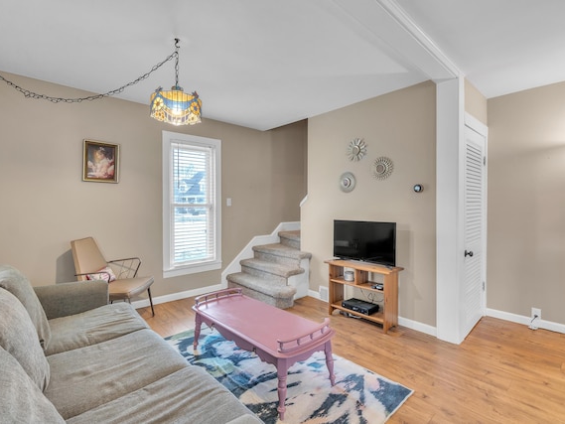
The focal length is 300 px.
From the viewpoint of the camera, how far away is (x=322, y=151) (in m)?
3.97

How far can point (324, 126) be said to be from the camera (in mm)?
3944

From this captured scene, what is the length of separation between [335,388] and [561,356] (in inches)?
79.1

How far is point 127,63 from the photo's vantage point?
260 cm

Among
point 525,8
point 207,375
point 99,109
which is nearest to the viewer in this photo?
point 207,375

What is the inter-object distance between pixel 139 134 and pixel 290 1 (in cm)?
258

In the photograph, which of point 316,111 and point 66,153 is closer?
point 66,153

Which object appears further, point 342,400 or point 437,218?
point 437,218

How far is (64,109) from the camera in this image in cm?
312

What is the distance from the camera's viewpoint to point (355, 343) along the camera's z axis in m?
2.80

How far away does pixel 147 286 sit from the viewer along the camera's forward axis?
321 centimetres

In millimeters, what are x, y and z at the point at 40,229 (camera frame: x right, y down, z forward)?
(-2440, 179, 3017)

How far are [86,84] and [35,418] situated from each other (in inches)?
126

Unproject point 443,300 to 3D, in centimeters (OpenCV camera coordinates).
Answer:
(151, 83, 284)

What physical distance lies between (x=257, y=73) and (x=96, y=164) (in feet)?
6.71

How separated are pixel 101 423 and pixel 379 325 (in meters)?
2.67

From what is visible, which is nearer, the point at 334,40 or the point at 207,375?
the point at 207,375

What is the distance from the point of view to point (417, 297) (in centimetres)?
309

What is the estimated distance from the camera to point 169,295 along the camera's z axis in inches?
154

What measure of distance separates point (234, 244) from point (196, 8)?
3216 millimetres

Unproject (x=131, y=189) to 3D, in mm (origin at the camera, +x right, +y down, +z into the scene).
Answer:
(-1808, -275, 3594)

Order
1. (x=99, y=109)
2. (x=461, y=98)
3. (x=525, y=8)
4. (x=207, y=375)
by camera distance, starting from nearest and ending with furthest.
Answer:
(x=207, y=375) → (x=525, y=8) → (x=461, y=98) → (x=99, y=109)

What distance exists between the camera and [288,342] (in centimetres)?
182
